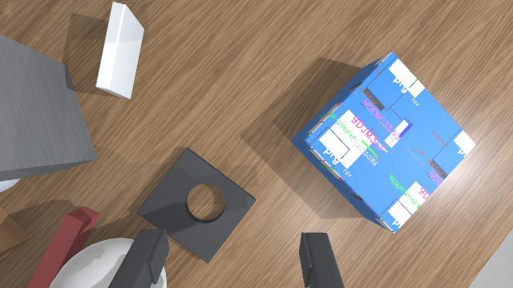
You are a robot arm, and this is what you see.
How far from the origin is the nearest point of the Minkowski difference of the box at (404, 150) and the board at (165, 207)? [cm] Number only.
5.3

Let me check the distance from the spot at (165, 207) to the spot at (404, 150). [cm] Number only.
17.5

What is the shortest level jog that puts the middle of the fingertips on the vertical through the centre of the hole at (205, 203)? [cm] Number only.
2.1

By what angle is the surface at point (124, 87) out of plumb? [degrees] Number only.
0

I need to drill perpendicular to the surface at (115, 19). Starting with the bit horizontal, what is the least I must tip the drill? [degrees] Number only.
90

